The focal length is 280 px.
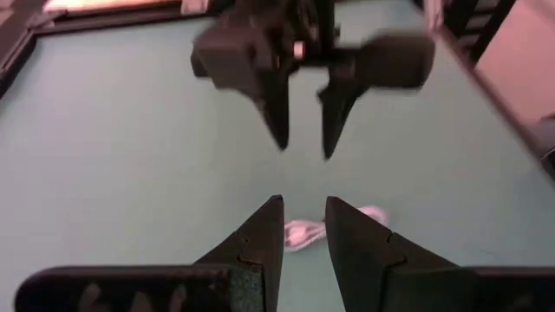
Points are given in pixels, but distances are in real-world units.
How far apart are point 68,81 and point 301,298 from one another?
1.780ft

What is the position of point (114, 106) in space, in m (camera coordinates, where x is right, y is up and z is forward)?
(-0.270, 0.085, 0.456)

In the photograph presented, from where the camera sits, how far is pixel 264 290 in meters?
0.057

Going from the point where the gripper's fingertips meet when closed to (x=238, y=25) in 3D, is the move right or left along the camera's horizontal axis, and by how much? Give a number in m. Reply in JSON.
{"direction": "left", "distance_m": 0.032}

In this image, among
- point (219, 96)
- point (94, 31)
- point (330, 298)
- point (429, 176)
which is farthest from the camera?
point (94, 31)

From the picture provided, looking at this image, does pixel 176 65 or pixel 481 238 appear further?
pixel 176 65

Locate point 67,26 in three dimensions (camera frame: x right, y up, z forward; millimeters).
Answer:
(-457, 283, 596)

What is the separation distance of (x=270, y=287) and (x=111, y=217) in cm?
32.4

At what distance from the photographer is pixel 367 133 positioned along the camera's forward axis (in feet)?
1.287

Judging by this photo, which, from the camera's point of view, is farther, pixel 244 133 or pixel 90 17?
pixel 90 17

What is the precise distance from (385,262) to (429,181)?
0.326 metres

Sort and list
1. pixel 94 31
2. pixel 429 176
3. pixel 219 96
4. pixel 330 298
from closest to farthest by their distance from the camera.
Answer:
pixel 330 298, pixel 429 176, pixel 219 96, pixel 94 31

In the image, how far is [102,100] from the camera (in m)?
0.466

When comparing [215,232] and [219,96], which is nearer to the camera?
[215,232]

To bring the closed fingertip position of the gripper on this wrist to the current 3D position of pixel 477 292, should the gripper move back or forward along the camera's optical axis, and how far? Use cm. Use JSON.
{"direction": "back", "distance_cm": 7.3}

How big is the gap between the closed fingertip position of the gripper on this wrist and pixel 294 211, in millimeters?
213

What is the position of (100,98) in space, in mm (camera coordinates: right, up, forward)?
(-302, 101, 468)

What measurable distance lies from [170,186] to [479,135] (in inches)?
16.61

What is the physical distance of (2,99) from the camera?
481 millimetres

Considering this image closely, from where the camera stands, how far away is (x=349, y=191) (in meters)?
0.334

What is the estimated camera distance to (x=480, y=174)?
1.143ft

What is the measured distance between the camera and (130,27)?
597 mm

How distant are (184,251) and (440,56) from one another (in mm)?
516

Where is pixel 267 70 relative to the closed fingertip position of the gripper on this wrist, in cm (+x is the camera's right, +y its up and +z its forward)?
(-1.6, 6.3, 3.1)

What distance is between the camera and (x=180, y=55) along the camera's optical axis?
1.728ft

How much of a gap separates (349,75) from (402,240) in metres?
0.128

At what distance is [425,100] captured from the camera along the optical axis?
43.2 centimetres
